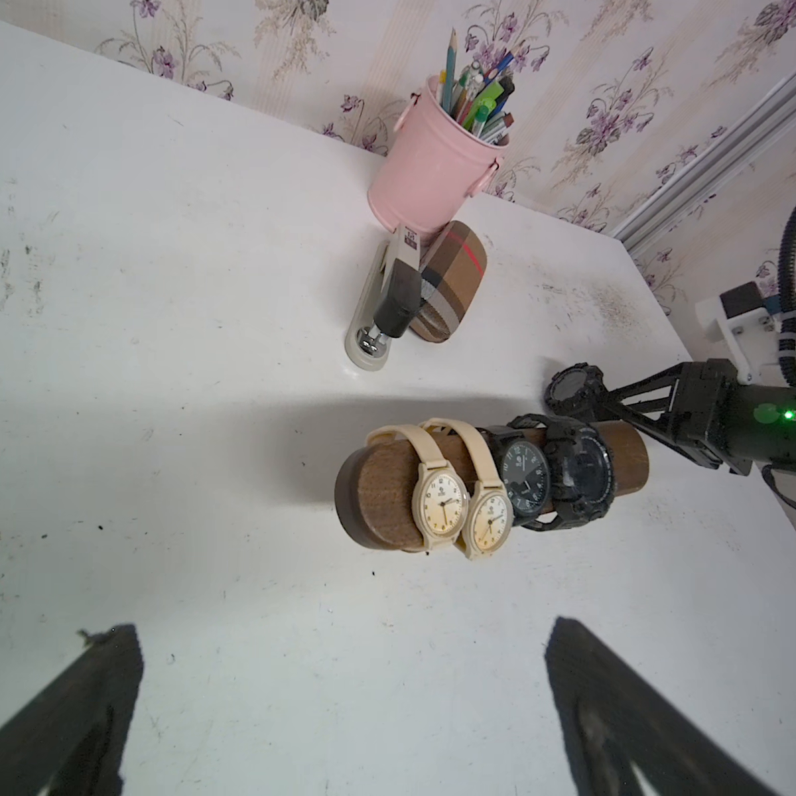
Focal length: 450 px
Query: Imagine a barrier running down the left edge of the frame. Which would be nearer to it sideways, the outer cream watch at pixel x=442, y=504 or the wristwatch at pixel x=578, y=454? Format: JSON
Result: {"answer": "the outer cream watch"}
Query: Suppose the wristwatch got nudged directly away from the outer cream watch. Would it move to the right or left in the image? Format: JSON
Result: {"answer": "right"}
